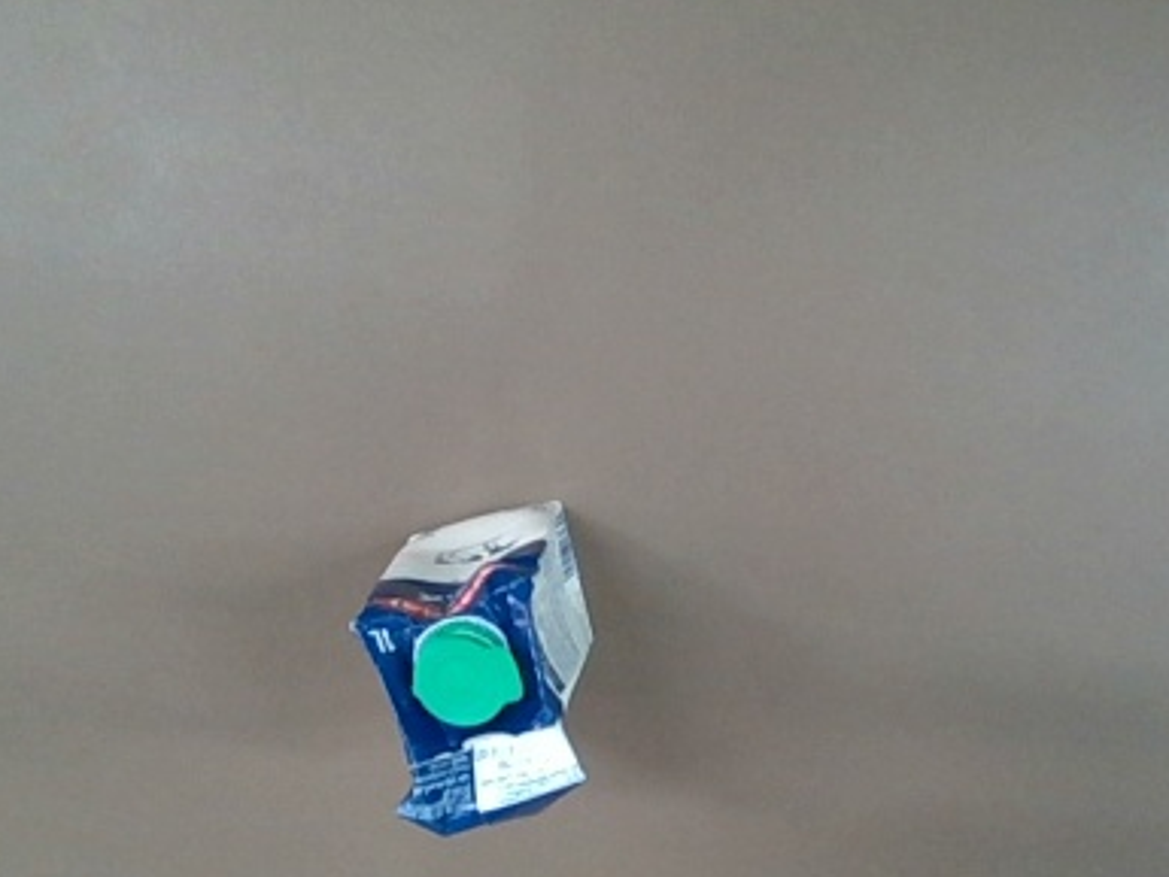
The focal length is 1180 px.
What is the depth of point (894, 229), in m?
0.528
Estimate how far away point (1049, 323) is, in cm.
53.2
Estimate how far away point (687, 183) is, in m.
0.529
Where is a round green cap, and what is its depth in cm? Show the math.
Pixel: (463, 660)
Edges: (438, 622), (487, 720)
Span in pixels = sqrt((487 - 438)**2 + (720 - 622)**2) = 110 px
Real span ~ 3.4 cm
Depth = focal length * real span / span in pixels = 1180 * 3.4 / 110 = 36.5 cm
